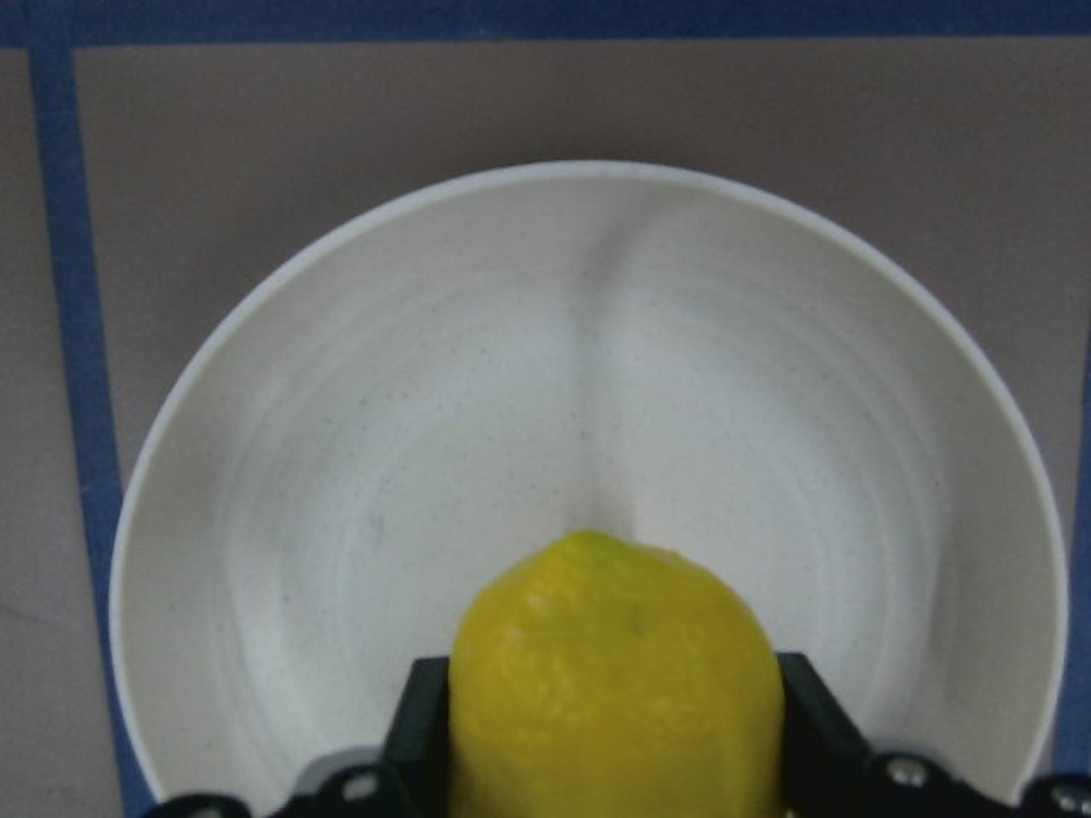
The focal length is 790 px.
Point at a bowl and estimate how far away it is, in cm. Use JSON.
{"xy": [520, 357], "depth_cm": 17.6}
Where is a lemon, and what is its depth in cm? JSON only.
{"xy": [619, 694], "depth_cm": 11.9}
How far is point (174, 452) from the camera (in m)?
0.161
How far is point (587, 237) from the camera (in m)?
0.162
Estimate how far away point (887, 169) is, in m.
0.172
